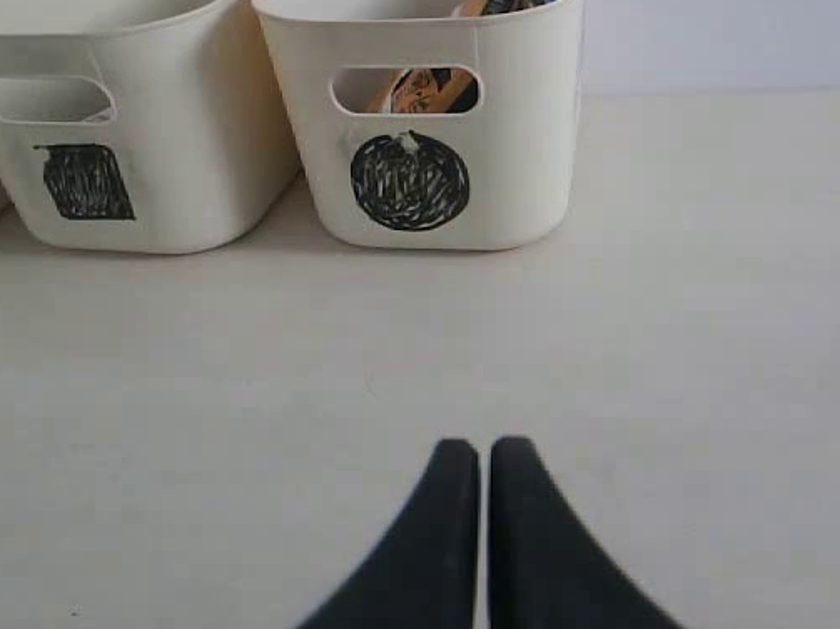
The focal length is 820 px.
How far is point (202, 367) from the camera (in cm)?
42.0
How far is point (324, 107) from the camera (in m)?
0.437
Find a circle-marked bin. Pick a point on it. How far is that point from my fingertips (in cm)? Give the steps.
Where the fingertips would meet: pixel (489, 493), depth ~ 12.0 cm
Circle-marked bin: pixel (501, 159), depth ~ 44.4 cm
Ahead = object depth - fingertip depth = 44.4 - 12.0 = 32.4 cm
Right of the fingertips ~ 0.5 cm
Down from the fingertips ~ -9.5 cm
Straight-line distance = sqrt(ahead**2 + right**2 + down**2) = sqrt(32.4**2 + 0.5**2 + (-9.5)**2) = 33.8 cm
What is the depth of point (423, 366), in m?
0.408
